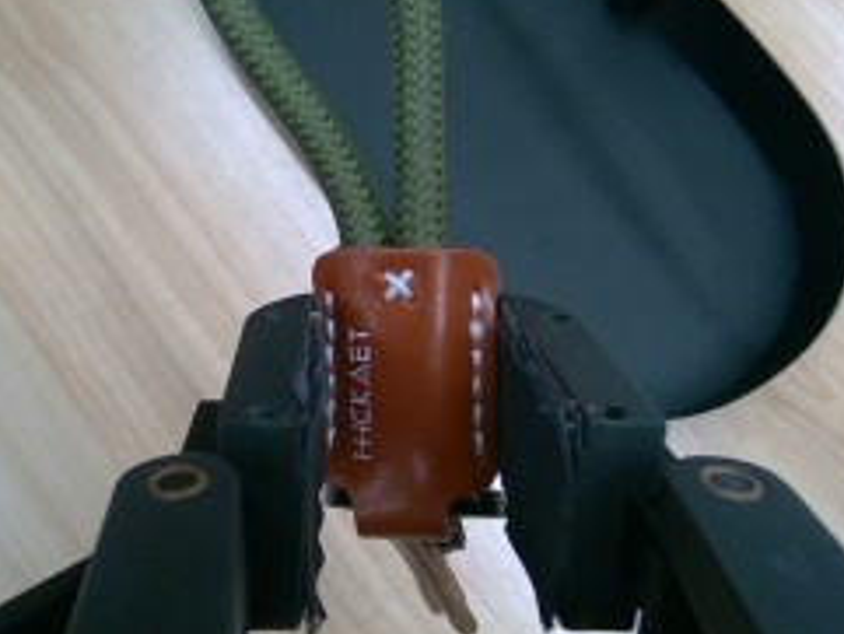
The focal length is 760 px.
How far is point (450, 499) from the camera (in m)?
0.091
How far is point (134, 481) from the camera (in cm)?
7.0
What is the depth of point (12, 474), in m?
0.272
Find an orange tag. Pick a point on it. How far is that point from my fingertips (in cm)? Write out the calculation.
Where the fingertips would meet: at (402, 359), depth: about 11.2 cm
Orange tag: at (407, 299), depth: about 9.0 cm
Forward = object depth - fingertip depth = 9.0 - 11.2 = -2.2 cm
Right of the fingertips: about -0.1 cm
Down from the fingertips: about -0.8 cm
Total distance = sqrt(forward^2 + right^2 + down^2) = sqrt((-2.2)^2 + (-0.1)^2 + (-0.8)^2) = 2.3 cm
